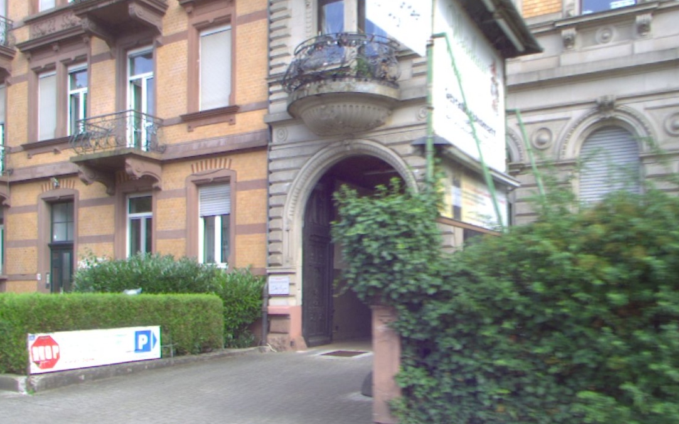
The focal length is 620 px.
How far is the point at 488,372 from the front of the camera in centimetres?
509

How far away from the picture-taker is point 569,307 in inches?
189

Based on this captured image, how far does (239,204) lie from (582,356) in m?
10.8

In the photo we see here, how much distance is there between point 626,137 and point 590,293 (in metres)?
6.88

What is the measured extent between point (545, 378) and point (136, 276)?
10.6m

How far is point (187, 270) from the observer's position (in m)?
13.9

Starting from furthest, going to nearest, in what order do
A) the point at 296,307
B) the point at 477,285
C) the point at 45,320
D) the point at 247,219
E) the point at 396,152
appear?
1. the point at 247,219
2. the point at 296,307
3. the point at 396,152
4. the point at 45,320
5. the point at 477,285

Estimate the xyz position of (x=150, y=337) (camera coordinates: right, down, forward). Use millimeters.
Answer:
(-3336, 2142, 10909)

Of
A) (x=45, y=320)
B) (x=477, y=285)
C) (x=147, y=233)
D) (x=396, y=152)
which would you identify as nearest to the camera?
(x=477, y=285)

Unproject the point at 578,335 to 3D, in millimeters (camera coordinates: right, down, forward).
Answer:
(1906, 944, 4755)

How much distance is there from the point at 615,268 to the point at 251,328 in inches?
412

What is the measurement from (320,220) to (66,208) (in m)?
8.79

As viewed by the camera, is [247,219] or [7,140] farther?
[7,140]

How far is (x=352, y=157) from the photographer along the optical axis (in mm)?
13388

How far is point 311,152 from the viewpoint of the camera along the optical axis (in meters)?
13.5

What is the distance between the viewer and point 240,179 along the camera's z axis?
14.7 metres

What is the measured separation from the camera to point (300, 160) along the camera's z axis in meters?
13.6

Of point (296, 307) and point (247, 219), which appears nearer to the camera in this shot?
point (296, 307)

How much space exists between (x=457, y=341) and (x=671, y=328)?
171 cm

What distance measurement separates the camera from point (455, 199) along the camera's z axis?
21.1ft

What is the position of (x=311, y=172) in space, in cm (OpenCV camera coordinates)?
(-59, -80, 1355)

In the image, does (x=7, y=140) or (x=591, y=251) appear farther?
(x=7, y=140)

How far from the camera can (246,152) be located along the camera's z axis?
1460cm
